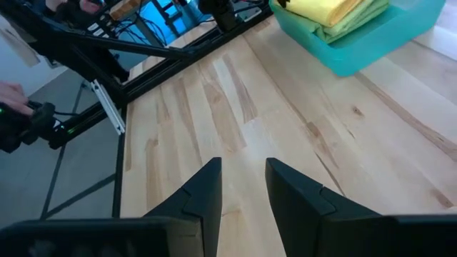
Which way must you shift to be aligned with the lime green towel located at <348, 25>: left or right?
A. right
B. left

A

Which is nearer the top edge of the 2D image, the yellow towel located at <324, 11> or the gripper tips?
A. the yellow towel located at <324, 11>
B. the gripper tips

A

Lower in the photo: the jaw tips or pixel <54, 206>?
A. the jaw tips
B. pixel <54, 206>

B

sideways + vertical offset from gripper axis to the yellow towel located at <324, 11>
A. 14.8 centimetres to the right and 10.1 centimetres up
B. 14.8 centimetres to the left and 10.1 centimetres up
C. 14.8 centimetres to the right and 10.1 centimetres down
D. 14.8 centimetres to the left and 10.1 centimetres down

A

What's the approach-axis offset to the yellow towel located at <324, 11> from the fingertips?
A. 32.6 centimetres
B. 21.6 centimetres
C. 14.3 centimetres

A

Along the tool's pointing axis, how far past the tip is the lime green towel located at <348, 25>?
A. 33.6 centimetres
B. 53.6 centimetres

A

